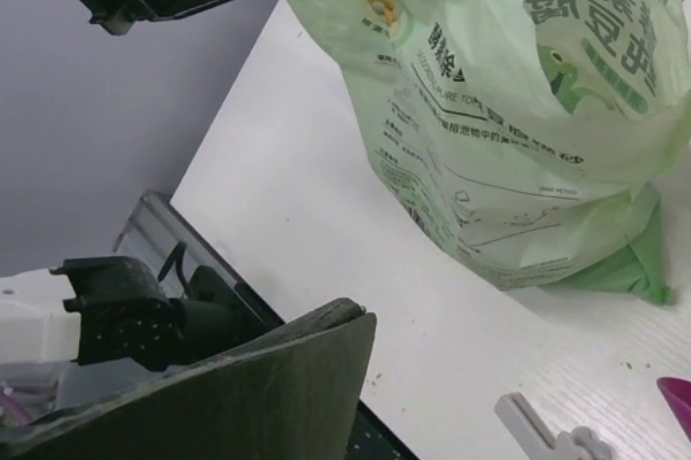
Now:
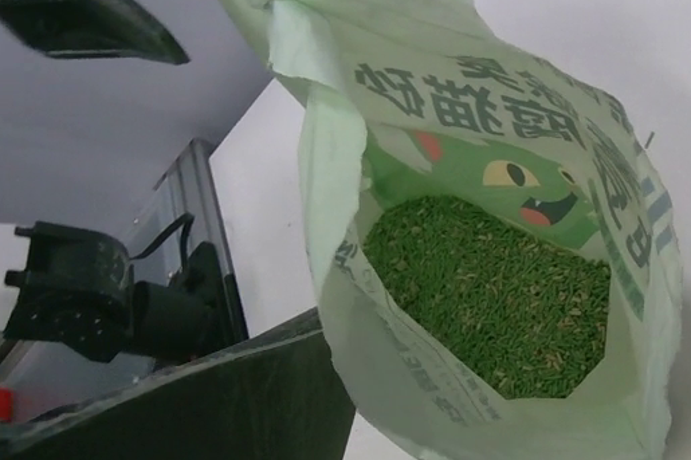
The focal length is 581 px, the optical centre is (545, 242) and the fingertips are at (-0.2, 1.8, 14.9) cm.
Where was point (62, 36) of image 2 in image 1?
[177, 3]
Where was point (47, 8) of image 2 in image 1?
out of view
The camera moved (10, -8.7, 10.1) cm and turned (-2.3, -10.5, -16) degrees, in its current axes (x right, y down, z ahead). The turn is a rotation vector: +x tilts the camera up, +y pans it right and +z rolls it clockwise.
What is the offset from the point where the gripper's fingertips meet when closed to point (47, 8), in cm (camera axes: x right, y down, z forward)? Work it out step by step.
In image 1: out of view, so can't triangulate
Estimated depth ≈ 21.6 cm
Right of the camera ≈ -18.8 cm
Down from the camera ≈ -8.8 cm
Offset = (right, down, depth) - fingertips = (-18.8, -8.8, 21.6) - (-0.2, 1.8, 14.9) = (-18.6, -10.6, 6.7) cm
Is that point where the fingertips would close? no
